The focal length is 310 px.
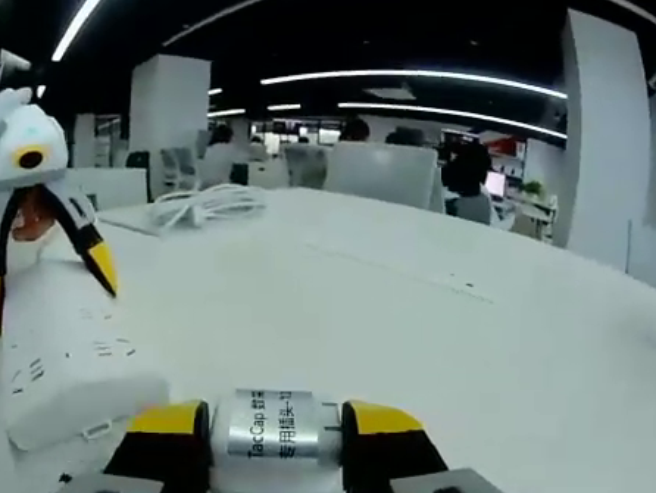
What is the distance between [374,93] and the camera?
484.1cm

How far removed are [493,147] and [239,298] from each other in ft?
17.68

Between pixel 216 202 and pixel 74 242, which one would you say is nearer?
pixel 74 242

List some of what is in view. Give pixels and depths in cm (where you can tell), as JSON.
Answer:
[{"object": "power strip", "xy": [71, 362]}, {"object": "coiled white cable", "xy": [203, 205]}, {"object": "charger", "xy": [280, 426], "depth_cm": 8.2}]

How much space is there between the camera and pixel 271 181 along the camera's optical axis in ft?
10.17

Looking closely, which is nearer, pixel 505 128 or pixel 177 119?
pixel 177 119

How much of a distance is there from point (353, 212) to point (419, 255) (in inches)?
11.19

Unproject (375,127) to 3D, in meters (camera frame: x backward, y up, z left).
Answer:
(-4.979, 2.013, -0.858)

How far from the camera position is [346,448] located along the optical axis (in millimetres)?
77

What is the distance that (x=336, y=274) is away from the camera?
33.2 cm

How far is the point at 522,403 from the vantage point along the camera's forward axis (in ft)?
0.50

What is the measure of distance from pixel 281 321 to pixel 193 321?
0.07 m

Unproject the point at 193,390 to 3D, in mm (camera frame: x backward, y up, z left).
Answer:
(-143, -78, 71)

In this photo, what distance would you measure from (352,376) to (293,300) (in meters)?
0.10

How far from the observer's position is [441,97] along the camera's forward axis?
4.57m

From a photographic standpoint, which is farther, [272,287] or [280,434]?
[272,287]

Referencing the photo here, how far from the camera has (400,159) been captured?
1108 mm

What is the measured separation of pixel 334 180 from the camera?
4.226 feet
